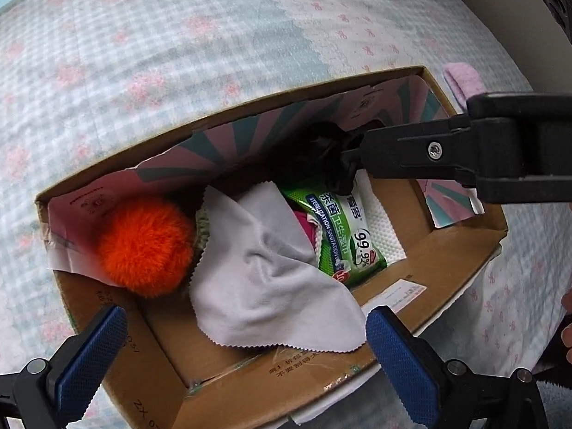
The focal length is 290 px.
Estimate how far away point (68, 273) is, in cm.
13.9
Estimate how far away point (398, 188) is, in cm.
26.2
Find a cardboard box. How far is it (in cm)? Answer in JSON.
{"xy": [187, 392], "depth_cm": 19.7}
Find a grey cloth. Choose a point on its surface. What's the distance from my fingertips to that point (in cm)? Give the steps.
Where the fingertips would meet: at (248, 300), depth ≈ 13.1 cm
Grey cloth: at (256, 290), depth ≈ 18.5 cm
Forward = object depth − fingertip depth = 18.5 − 13.1 = 5.4 cm
Right of the fingertips ≈ 0.5 cm
Down from the fingertips ≈ 0.7 cm
Distance = √(forward² + right² + down²) = √(5.4² + 0.5² + 0.7²) = 5.5 cm
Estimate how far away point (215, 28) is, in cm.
27.5
